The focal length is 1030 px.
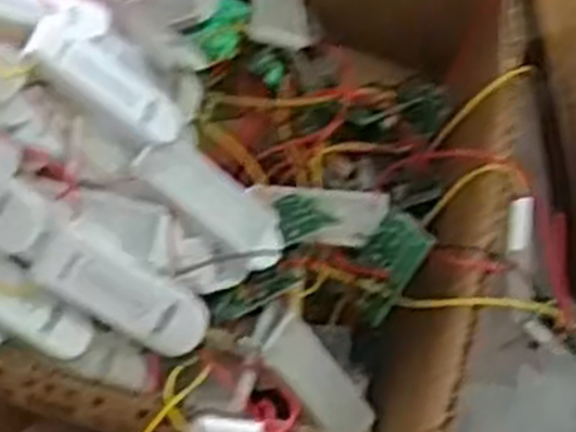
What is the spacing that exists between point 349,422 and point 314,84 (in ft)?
0.508

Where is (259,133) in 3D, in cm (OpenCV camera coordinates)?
(-1.2, -3.3, 41.5)

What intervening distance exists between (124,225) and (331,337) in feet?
0.309

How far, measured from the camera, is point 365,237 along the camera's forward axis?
38.4cm

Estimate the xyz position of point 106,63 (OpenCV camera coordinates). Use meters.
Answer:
(-0.061, -0.051, 0.345)

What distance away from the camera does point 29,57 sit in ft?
1.079

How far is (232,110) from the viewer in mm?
430

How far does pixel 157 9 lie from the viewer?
413mm

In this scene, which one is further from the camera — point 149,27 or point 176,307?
point 149,27

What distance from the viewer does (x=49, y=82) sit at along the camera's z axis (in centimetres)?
33.4

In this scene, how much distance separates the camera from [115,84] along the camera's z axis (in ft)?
1.126

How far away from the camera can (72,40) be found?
34.0 centimetres

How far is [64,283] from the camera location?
0.312 meters

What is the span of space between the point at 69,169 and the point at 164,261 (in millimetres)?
44

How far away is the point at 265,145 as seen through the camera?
1.353ft

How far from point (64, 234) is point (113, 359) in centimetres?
4.6

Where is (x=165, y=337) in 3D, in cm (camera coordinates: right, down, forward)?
(-3.9, 3.9, 32.5)

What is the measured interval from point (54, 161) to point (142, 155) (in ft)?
0.097

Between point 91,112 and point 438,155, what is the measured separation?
0.136 m
